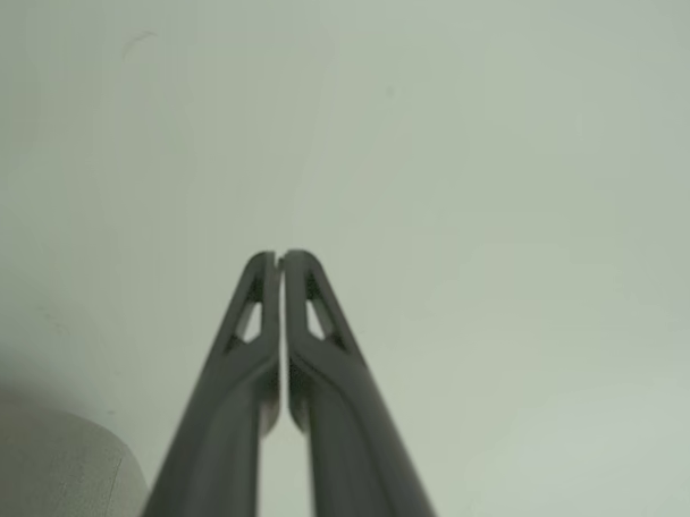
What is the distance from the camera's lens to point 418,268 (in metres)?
0.689

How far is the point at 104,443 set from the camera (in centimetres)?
65.3

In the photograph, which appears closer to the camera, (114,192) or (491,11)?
(491,11)

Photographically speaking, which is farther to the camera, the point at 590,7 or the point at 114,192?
the point at 114,192

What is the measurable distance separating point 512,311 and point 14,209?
62.2 centimetres

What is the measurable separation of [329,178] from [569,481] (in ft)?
2.343

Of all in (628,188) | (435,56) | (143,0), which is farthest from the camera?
(628,188)

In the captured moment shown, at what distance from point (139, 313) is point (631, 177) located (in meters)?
0.600

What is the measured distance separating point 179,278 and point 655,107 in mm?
550

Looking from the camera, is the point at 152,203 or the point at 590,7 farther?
the point at 152,203

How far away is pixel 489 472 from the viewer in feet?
3.156

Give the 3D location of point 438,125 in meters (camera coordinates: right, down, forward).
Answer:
(0.094, -0.138, 0.577)

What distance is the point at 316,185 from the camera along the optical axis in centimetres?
60.5

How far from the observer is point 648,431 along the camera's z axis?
92.0cm

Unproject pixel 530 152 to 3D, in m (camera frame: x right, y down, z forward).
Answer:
(0.193, -0.113, 0.606)

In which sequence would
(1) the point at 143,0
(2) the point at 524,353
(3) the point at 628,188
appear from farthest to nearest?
(2) the point at 524,353
(3) the point at 628,188
(1) the point at 143,0

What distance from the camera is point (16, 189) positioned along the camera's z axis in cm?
57.2

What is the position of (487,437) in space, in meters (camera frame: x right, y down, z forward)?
(0.215, 0.273, 0.906)

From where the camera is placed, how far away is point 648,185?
643mm

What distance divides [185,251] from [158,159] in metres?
0.124

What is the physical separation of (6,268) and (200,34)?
39.0cm

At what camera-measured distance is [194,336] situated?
726 millimetres

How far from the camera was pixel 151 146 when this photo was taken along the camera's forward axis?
1.828 feet
